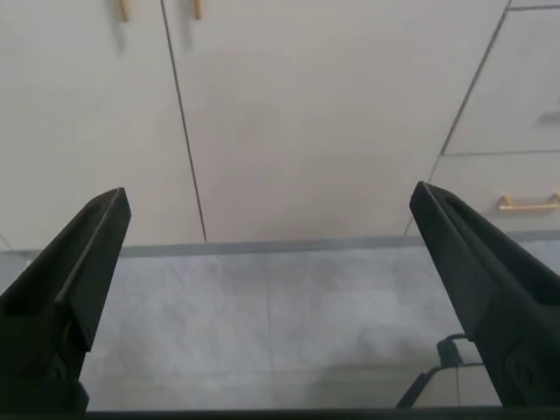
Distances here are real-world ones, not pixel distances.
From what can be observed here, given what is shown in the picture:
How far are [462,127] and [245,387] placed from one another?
0.603 metres

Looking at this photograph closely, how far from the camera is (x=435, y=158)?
0.657 m

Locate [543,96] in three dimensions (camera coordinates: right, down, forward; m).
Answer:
(0.379, -0.165, 0.577)

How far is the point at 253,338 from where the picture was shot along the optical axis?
0.796 metres

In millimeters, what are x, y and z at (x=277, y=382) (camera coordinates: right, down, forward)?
(-7, 340, 743)

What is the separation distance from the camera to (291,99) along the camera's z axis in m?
0.539

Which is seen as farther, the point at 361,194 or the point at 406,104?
the point at 361,194

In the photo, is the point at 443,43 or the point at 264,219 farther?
the point at 264,219

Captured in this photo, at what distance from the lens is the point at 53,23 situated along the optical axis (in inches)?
16.72

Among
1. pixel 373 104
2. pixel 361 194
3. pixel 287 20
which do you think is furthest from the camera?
pixel 361 194

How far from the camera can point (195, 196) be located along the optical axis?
2.228ft

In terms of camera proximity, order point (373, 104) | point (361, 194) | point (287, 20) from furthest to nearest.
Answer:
point (361, 194) → point (373, 104) → point (287, 20)

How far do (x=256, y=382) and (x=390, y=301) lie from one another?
34.8 centimetres

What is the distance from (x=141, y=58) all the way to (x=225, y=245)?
51.6 cm

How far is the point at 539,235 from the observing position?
3.138ft

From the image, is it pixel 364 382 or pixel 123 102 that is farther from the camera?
pixel 364 382

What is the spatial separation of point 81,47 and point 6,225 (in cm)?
45.7

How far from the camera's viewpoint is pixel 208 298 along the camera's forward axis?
0.851 metres

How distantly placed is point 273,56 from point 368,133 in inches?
7.91

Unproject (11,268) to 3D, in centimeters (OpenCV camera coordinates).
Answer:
(-61.6, 13.5, 80.0)

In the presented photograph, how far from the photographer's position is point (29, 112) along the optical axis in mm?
512

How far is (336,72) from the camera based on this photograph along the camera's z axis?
51.4cm

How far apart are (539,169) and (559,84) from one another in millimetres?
185
